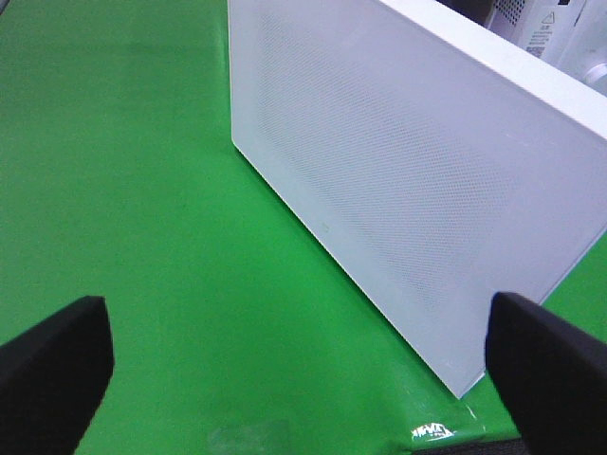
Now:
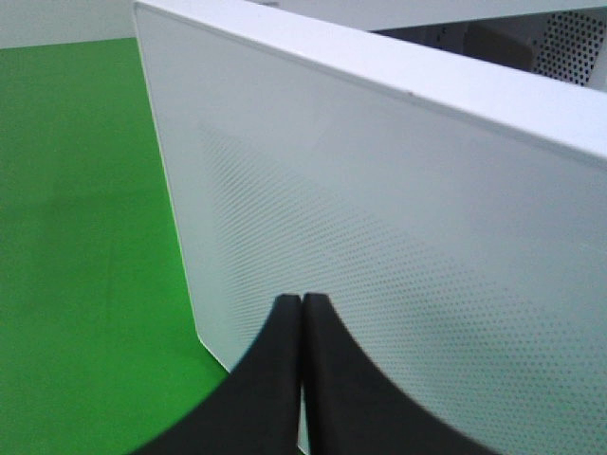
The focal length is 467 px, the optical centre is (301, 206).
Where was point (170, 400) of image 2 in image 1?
[209, 171]
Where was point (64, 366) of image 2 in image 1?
[145, 144]
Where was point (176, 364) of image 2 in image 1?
[215, 155]
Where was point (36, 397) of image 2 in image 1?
[128, 156]
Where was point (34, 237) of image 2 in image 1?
[121, 66]
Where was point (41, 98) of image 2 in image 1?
out of view
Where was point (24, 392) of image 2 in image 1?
[120, 152]
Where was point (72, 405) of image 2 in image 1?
[150, 163]
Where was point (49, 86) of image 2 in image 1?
out of view
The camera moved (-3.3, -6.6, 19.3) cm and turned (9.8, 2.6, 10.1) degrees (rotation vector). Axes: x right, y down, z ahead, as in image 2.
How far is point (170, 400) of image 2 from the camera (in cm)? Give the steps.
Match in image 1: (209, 171)
Lens distortion: small
Without the rotation = (209, 171) rotated by (-9.8, -2.6, -10.1) degrees = (189, 270)
Parallax in y = 270 - 400 = -130 px
Pixels from centre = 270 - 206 = 64 px
Depth = (focal length * move down - pixels from centre * move ahead) / parallax = (467 * (-6.6) - 64 * 19.3) / (-130) = (-3082.2 - 1235.2) / (-130) = -4317.4 / (-130) = 33.2 cm
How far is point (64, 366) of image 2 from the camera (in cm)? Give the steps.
Match in image 1: (145, 144)
Lens distortion: small
Without the rotation = (145, 144) rotated by (-9.8, -2.6, -10.1) degrees = (120, 254)
Parallax in y = 254 - 366 = -112 px
Pixels from centre = 254 - 206 = 48 px
Depth = (focal length * move down - pixels from centre * move ahead) / parallax = (467 * (-6.6) - 48 * 19.3) / (-112) = (-3082.2 - 926.4) / (-112) = -4008.6 / (-112) = 35.8 cm
